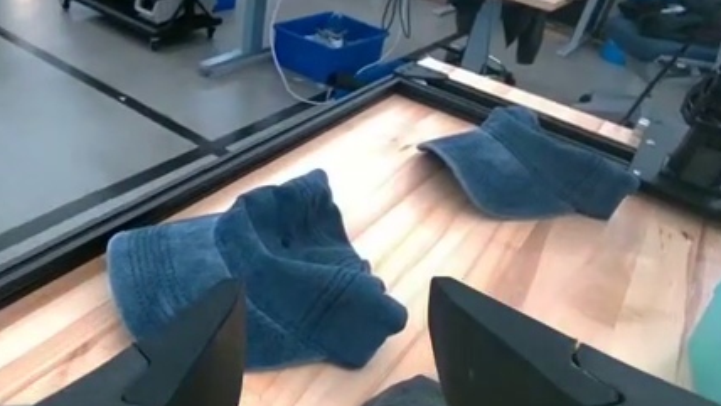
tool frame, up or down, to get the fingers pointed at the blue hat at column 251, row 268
down
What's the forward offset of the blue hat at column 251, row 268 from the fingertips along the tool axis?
233 mm
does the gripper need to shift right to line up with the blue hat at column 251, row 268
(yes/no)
no
